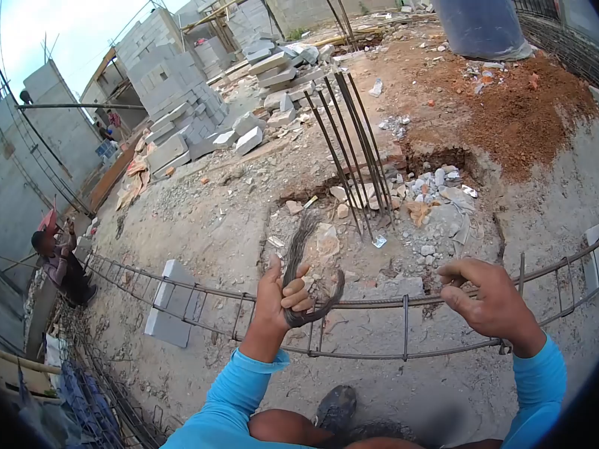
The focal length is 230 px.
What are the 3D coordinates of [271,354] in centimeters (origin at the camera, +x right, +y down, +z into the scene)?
(-4.4, 22.9, 35.3)

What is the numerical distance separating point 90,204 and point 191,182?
2.308m

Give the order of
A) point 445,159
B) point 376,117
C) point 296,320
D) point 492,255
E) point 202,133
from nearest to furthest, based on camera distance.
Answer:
point 296,320, point 492,255, point 445,159, point 376,117, point 202,133

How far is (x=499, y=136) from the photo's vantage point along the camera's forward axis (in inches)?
25.92

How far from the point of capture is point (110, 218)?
2.135 metres

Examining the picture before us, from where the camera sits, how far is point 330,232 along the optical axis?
102.0cm

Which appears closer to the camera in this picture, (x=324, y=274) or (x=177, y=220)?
(x=324, y=274)

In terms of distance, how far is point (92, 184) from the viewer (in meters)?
3.779

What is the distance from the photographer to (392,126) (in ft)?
3.633

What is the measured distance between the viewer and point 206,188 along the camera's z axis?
153.7cm

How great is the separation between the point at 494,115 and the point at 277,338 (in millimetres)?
1237

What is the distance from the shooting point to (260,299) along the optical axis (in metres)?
0.363

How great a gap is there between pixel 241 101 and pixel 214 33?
417.6 centimetres

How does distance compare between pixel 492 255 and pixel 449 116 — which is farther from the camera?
pixel 449 116

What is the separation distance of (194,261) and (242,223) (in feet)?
1.176

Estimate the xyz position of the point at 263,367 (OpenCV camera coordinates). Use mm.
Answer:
(-59, 254, 342)

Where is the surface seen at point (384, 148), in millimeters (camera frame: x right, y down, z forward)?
(435, -369, 1057)

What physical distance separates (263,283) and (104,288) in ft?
6.566

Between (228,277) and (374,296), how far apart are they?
0.642 meters

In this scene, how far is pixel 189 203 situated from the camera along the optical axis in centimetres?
150.8

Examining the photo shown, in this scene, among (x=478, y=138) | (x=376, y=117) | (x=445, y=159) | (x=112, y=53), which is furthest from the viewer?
(x=112, y=53)

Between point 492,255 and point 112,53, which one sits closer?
point 492,255

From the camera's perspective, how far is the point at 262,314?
1.159 ft
